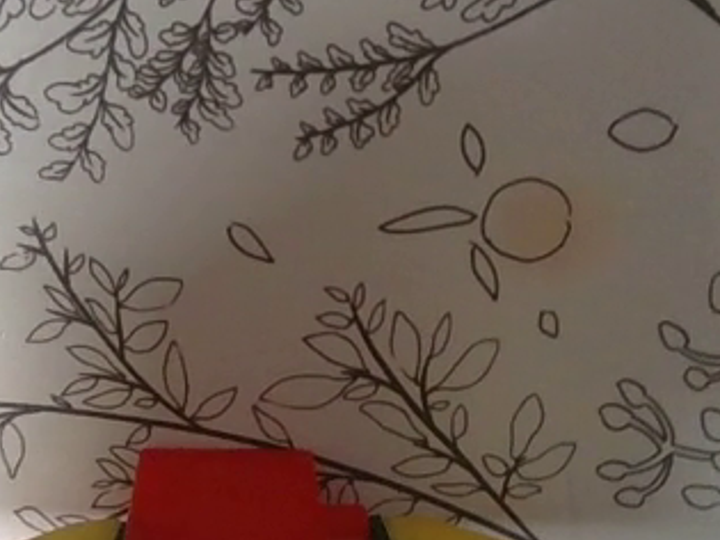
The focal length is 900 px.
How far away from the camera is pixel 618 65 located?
0.087 meters

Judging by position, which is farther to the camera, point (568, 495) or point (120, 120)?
point (568, 495)

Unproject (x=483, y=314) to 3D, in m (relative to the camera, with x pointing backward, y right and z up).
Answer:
(-0.096, 0.013, -0.005)

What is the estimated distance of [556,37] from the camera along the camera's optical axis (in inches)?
3.37

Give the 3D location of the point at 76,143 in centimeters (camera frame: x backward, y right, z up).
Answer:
(-8.5, -2.8, 1.2)

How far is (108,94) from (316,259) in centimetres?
2.7

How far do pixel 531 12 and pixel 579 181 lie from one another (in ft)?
0.057

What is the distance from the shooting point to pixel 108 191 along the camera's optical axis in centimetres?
8.7

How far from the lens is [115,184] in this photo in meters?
0.087

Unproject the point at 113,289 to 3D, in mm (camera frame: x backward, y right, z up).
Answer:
(-91, -26, -2)

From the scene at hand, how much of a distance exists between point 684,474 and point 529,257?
0.106 feet

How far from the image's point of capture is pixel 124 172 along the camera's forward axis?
0.086 metres

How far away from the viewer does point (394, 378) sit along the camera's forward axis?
0.097 meters

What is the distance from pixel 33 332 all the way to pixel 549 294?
54mm

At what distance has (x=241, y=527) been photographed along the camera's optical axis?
8.6 centimetres

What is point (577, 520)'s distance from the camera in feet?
0.348

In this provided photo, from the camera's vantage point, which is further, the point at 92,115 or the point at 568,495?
the point at 568,495

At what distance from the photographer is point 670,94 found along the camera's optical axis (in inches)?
3.49
